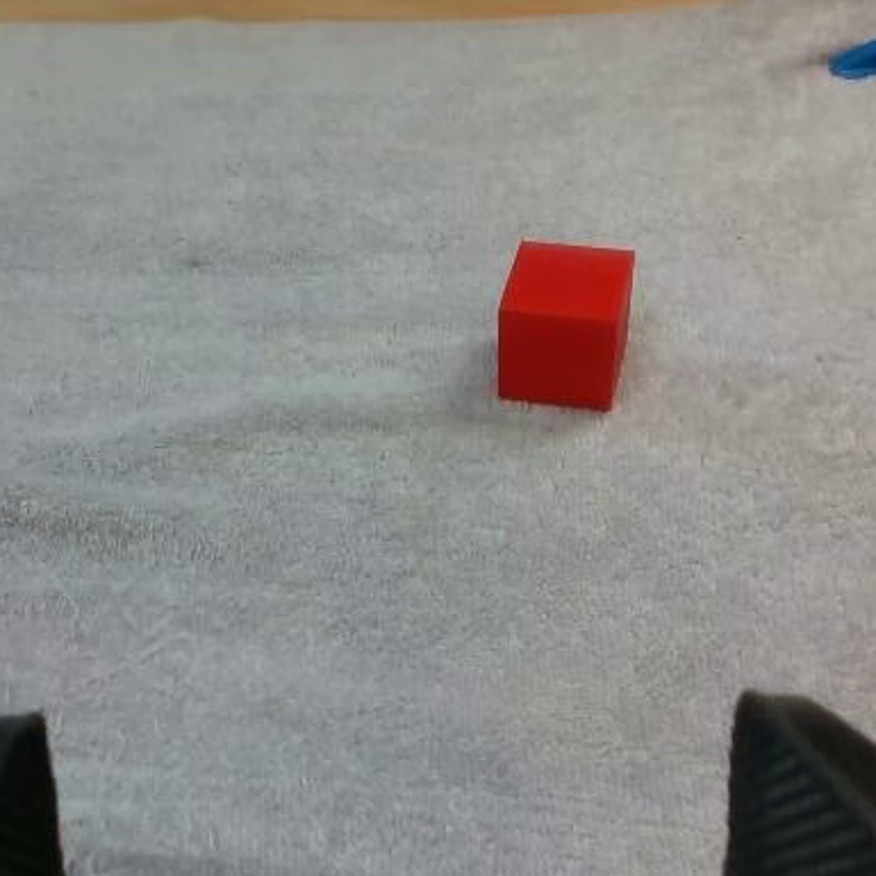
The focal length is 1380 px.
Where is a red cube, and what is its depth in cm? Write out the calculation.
Pixel: (565, 299)
Endpoints: (555, 402), (570, 246)
Apparent span = √((570 − 555)² + (402 − 246)²) = 157 px
Real span ≈ 5.4 cm
Distance from the camera = focal length × real span ÷ apparent span = 1380 × 5.4 ÷ 157 = 47.5 cm
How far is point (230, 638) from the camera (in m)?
0.423
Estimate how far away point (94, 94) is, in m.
0.650
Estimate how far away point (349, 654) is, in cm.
41.6
